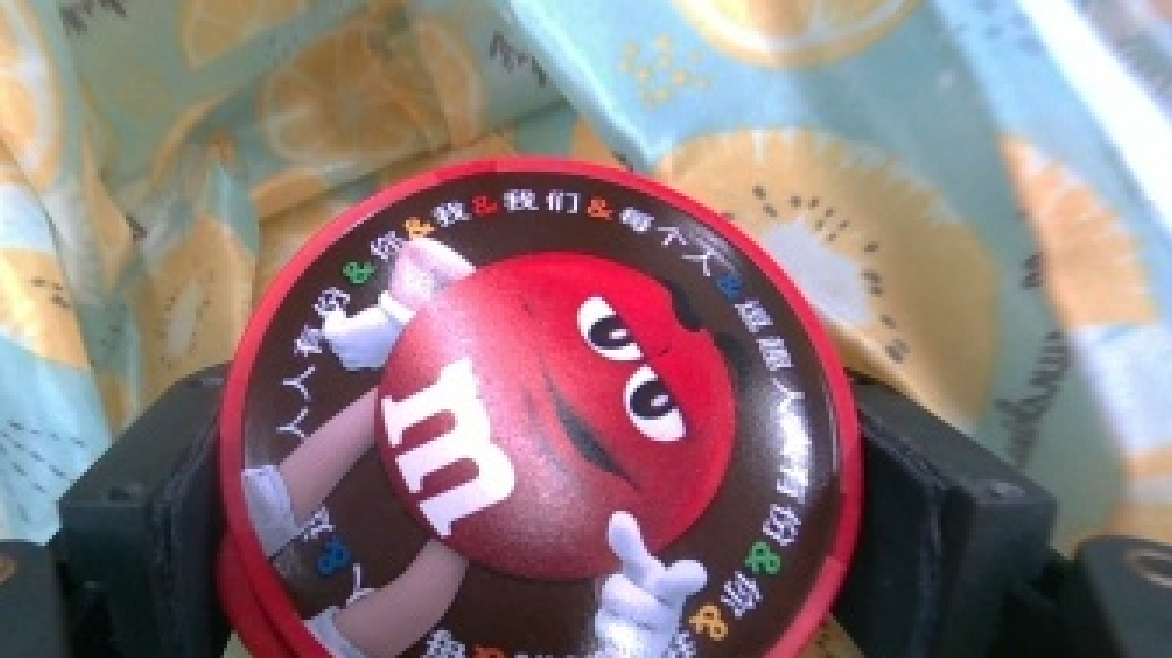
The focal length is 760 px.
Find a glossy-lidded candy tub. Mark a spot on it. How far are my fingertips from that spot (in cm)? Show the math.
Where the fingertips would meet: at (537, 430), depth ≈ 11.2 cm
Glossy-lidded candy tub: at (540, 453), depth ≈ 7.7 cm
Ahead = object depth − fingertip depth = 7.7 − 11.2 = -3.5 cm
Right of the fingertips ≈ -0.2 cm
Down from the fingertips ≈ 0.0 cm
Distance = √(ahead² + right² + down²) = √((-3.5)² + (-0.2)² + 0.0²) = 3.5 cm
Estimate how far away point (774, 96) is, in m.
0.093
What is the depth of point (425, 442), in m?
0.077
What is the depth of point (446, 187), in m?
0.087
